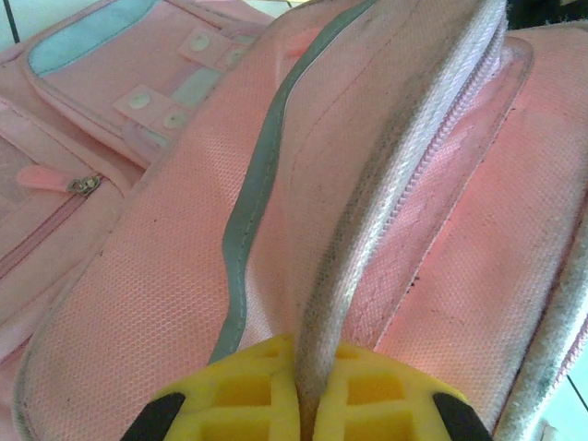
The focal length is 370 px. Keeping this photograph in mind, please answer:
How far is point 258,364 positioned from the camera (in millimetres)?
75

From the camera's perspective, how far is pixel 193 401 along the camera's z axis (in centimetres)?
6.2

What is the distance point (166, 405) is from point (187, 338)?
6.9 cm

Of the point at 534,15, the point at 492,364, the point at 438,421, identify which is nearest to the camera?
the point at 438,421

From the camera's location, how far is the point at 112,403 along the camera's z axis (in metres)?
0.12

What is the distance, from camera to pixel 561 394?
1.208 ft

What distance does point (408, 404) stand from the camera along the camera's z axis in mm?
61

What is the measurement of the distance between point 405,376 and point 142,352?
93 mm

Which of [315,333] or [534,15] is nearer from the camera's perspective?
[315,333]

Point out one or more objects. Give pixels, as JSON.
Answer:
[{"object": "backpack", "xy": [138, 277]}]

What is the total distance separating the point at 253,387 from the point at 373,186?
0.149ft

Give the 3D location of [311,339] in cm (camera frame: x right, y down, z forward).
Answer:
(0.3, 2.2, 6.8)

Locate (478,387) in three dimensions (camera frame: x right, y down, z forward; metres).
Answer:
(0.043, 0.039, 0.085)

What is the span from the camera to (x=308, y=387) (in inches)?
2.71

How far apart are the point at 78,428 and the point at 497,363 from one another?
127 millimetres

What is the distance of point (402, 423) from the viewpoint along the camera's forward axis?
59 mm

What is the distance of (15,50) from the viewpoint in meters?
0.29
